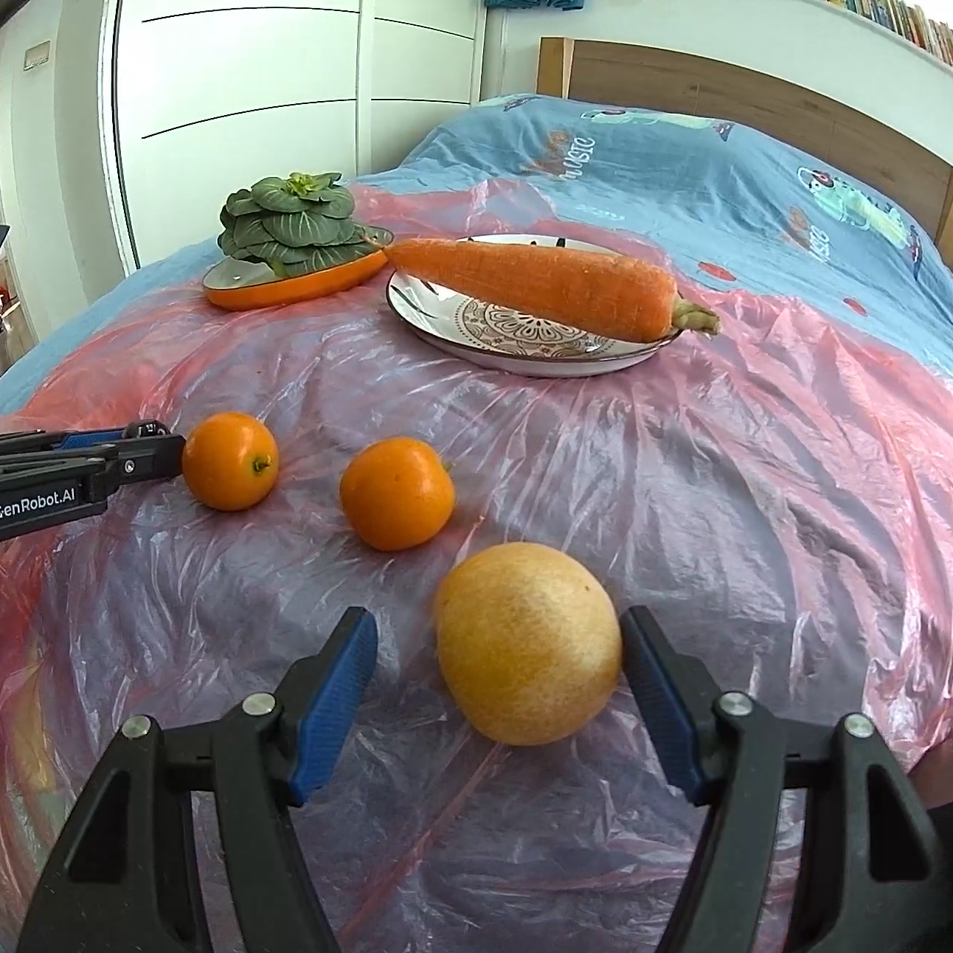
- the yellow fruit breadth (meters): 0.044
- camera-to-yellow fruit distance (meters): 0.093
